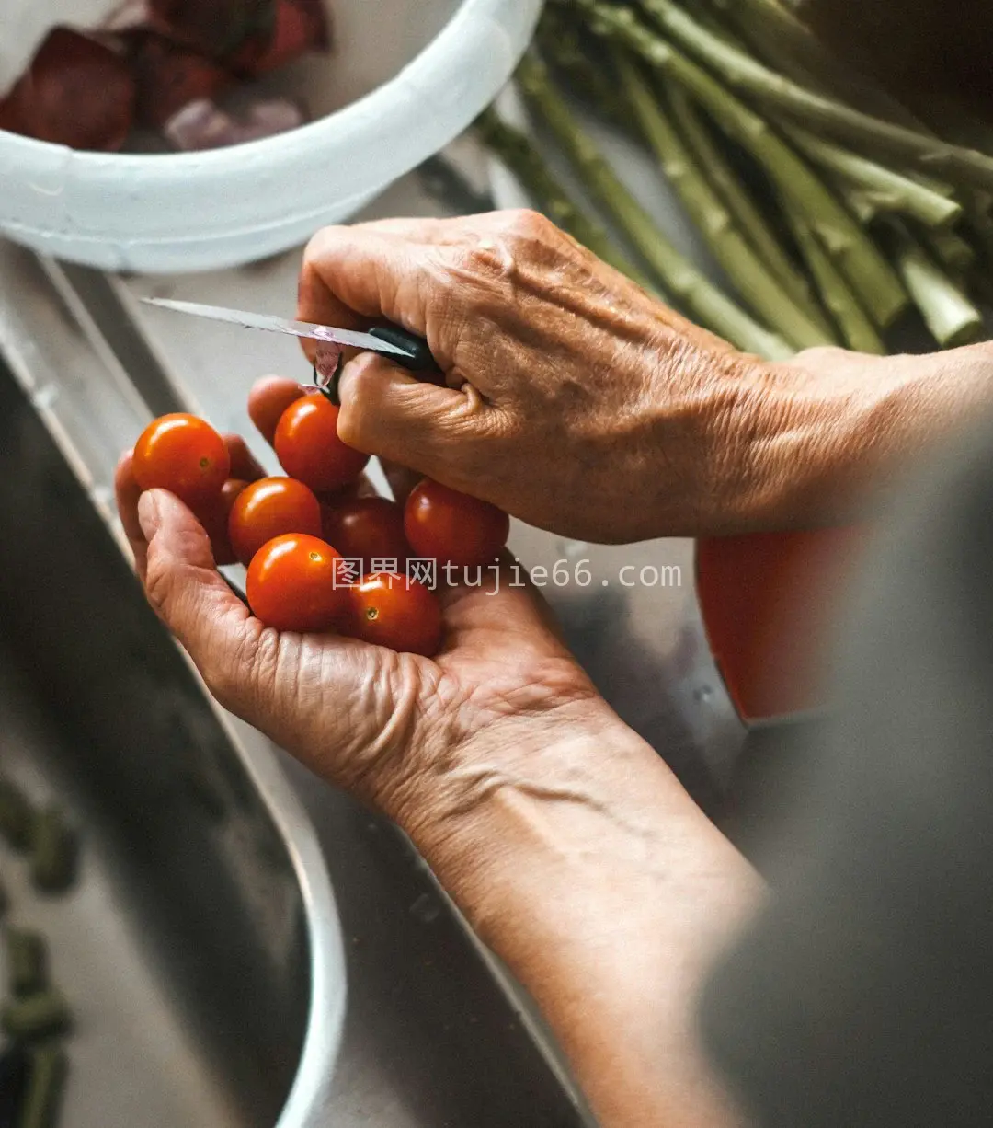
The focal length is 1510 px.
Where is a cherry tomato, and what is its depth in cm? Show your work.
Location: (453, 525)
Edges: (405, 509), (504, 544)
Size in pixels = √((504 - 405)² + (544 - 509)²) = 105 px
Real size ≈ 3.0 cm
Depth = focal length · real size / size in pixels = 1510 · 3.0 / 105 = 43.1 cm
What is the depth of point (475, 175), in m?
0.550
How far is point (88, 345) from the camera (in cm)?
51.4
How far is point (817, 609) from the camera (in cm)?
42.8
